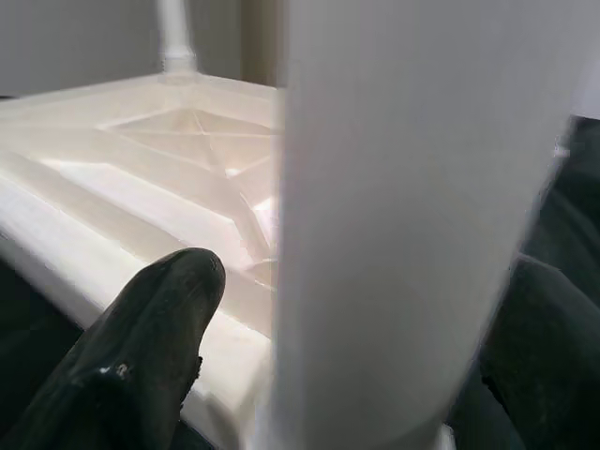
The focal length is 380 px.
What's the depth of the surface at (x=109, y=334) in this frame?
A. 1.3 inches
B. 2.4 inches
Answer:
B
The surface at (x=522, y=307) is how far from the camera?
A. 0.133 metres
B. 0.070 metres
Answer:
B
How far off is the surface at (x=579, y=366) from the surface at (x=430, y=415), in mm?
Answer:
30 millimetres
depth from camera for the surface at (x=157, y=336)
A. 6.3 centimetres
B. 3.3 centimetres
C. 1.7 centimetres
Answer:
A
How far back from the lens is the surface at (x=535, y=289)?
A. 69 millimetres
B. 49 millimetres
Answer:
A
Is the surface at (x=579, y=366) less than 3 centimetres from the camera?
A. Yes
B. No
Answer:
B
